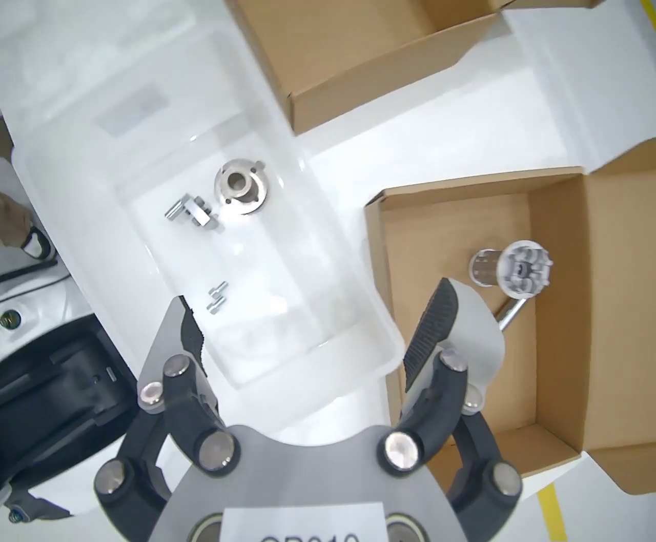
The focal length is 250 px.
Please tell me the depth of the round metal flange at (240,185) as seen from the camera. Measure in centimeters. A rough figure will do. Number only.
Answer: 26
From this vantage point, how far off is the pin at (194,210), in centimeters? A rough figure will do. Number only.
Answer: 26
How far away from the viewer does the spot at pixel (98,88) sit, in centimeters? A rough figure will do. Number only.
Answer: 26
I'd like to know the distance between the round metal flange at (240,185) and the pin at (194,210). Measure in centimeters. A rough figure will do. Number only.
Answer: 6
